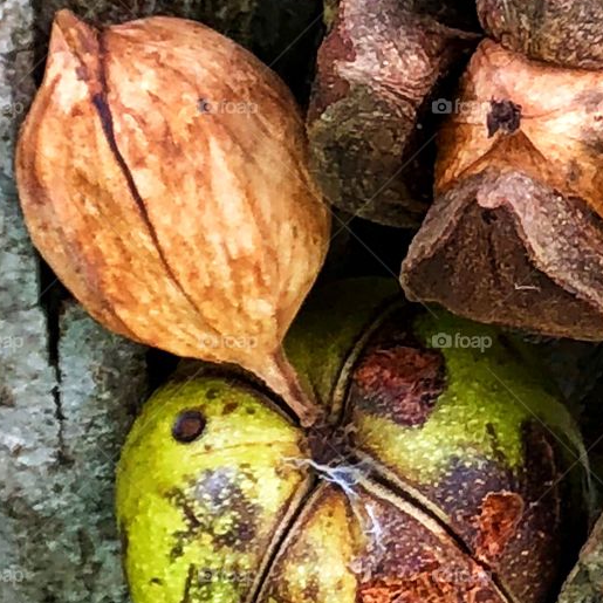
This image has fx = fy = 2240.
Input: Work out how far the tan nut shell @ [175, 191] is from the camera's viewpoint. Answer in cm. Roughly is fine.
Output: 19
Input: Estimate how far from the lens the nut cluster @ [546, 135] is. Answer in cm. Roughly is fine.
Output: 18
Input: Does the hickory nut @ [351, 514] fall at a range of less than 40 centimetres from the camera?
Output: Yes
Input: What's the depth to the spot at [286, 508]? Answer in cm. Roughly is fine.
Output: 19
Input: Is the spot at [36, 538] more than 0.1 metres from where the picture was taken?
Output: Yes
